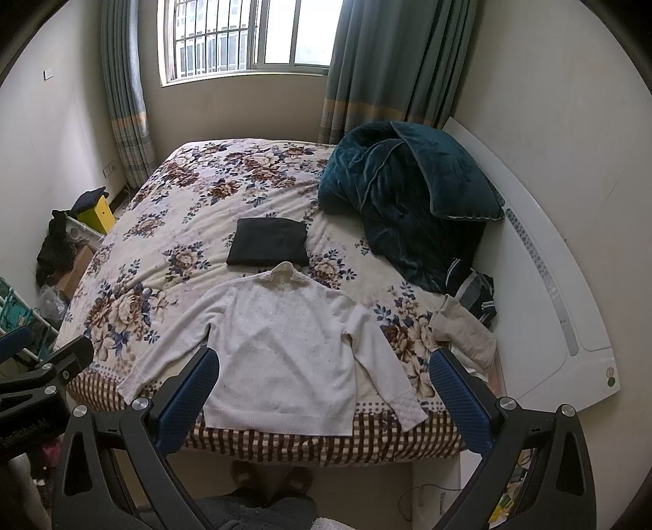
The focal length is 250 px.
Operator: Looking at the black cloth at 263,241, how wide is it?
Robot: 0.46m
Operator: Tell me: the white cloth at 286,337 or the black cloth at 263,241, which is nearer the camera?
Robot: the white cloth
